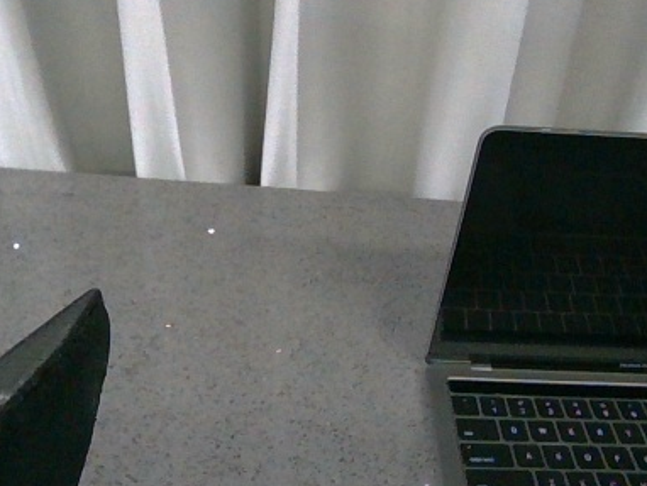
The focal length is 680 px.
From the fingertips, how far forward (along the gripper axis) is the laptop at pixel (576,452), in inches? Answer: 8.0 inches.
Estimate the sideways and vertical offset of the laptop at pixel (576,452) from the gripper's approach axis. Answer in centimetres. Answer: 15.3 centimetres right, then 29.5 centimetres down.
